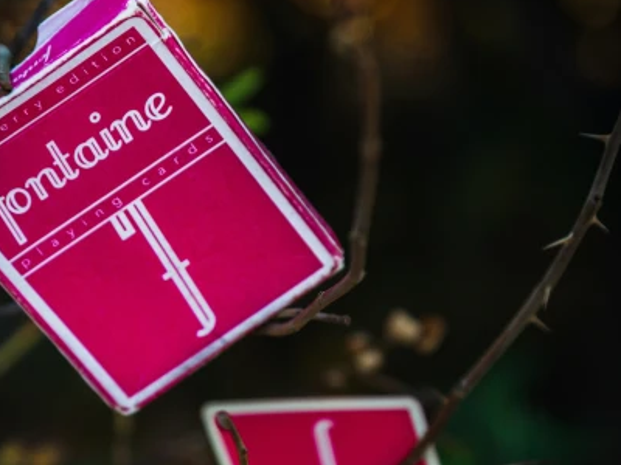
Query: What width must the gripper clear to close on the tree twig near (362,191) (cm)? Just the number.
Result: 0.5
